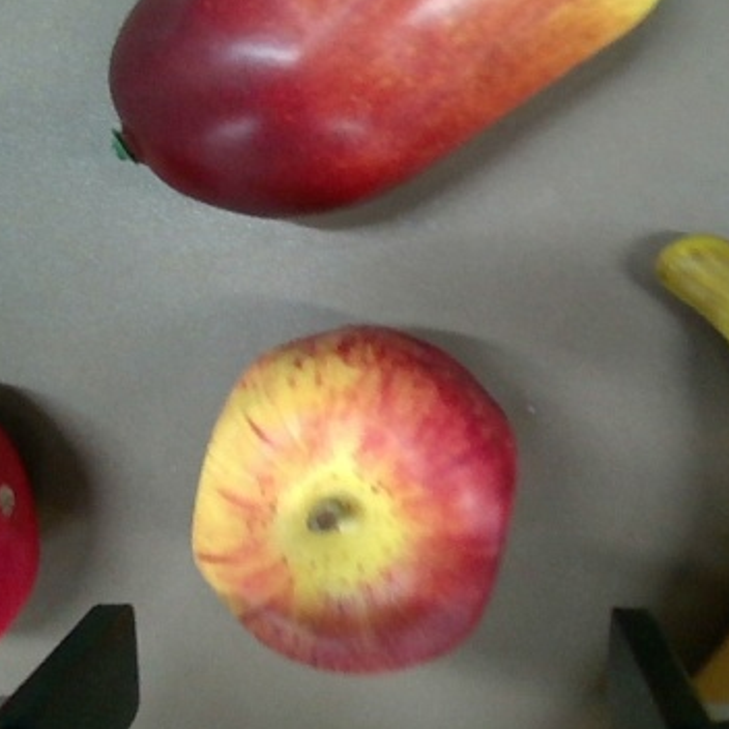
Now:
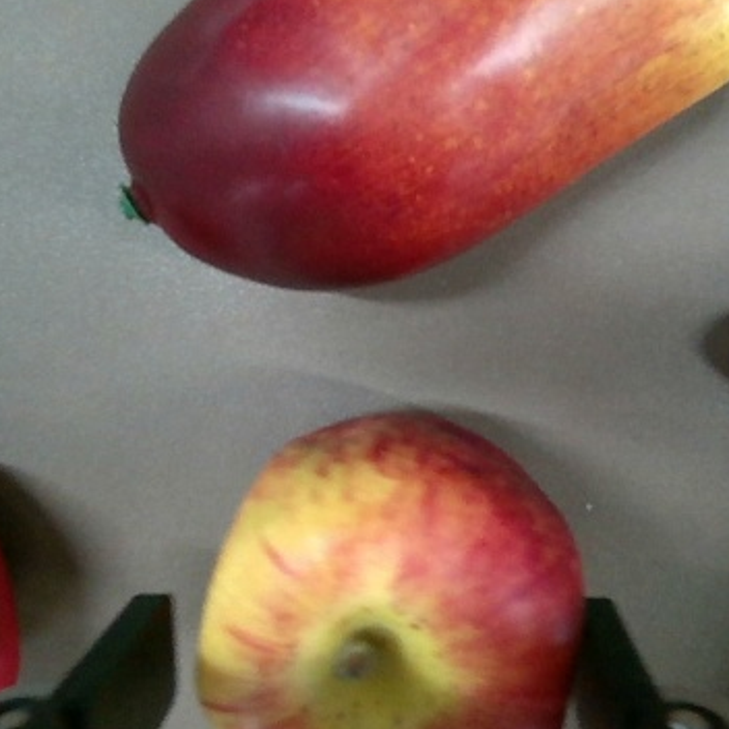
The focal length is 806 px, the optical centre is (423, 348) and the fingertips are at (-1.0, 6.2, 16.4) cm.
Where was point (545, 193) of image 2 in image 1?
[473, 126]
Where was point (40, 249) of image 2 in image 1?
[44, 195]
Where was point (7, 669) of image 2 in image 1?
[29, 554]
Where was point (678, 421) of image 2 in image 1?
[606, 331]
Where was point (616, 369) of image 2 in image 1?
[551, 287]
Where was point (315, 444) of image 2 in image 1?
[291, 347]
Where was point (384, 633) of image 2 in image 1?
[349, 496]
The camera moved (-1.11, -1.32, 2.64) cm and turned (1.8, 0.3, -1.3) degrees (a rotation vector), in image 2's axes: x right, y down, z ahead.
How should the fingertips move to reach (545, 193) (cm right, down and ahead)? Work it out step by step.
In image 1: (473, 126)
Lens distortion: small
Corrected for the turn = (473, 126) rotated by (-1.8, -0.3, 1.3) degrees = (473, 154)
Parallax in x = 473 − 545 = -72 px
Pixels from centre = 473 − 423 = 50 px
Depth = (focal length × move right − pixels from centre × move ahead) / parallax = (806 × (-1.11) − 50 × 2.64) / (-72) = (-894.66 − 132) / (-72) = -1026.66 / (-72) = 14.3 cm
Right of the camera = (x − centre x) × depth / focal length = (545 − 423) × 14.3 / 806 = 2.2 cm
Down from the camera = (y − centre y) × depth / focal length = (193 − 348) × 14.3 / 806 = -2.8 cm
From the fingertips = (right, down, depth) − fingertips = (2.2, -2.8, 14.3) − (-1.0, 6.2, 16.4) = (3.2, -9.0, -2.1) cm
Would closing now pinch that exact spot? no
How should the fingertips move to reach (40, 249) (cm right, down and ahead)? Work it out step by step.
In image 1: (44, 195)
Lens distortion: small
Corrected for the turn = (44, 195) rotated by (-1.8, -0.3, 1.3) degrees = (44, 212)
Parallax in y = 212 − 249 = -37 px
Pixels from centre = 212 − 348 = -136 px
Depth = (focal length × move down − pixels from centre × move ahead) / parallax = (806 × (-1.32) − (-136) × 2.64) / (-37) = (-1063.92 − (-359.04)) / (-37) = -704.88 / (-37) = 19.1 cm
Right of the camera = (x − centre x) × depth / focal length = (40 − 423) × 19.1 / 806 = -9.1 cm
Down from the camera = (y − centre y) × depth / focal length = (249 − 348) × 19.1 / 806 = -2.3 cm
From the fingertips = (right, down, depth) − fingertips = (-9.1, -2.3, 19.1) − (-1.0, 6.2, 16.4) = (-8.1, -8.5, 2.7) cm
Would closing now pinch that exact spot? no
